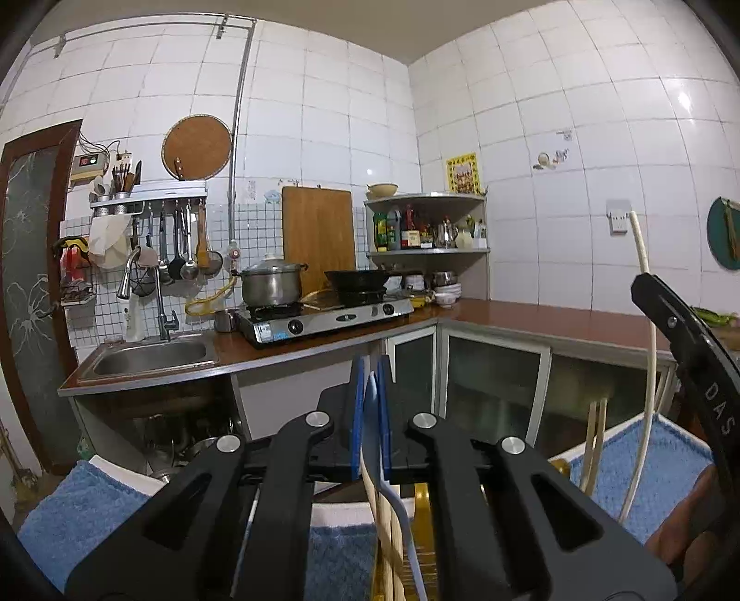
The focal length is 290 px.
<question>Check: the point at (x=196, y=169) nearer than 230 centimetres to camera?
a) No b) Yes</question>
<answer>b)</answer>
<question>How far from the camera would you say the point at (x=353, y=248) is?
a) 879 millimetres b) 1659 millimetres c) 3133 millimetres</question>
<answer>b)</answer>
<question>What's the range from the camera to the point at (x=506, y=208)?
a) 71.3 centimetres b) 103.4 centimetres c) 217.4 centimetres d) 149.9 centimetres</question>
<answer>d)</answer>
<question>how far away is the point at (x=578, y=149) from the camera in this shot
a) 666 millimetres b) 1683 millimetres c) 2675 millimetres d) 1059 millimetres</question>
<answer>d)</answer>
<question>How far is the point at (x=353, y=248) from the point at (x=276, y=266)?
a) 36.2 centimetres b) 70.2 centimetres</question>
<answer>b)</answer>
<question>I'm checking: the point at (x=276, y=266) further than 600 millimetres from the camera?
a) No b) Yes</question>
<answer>b)</answer>
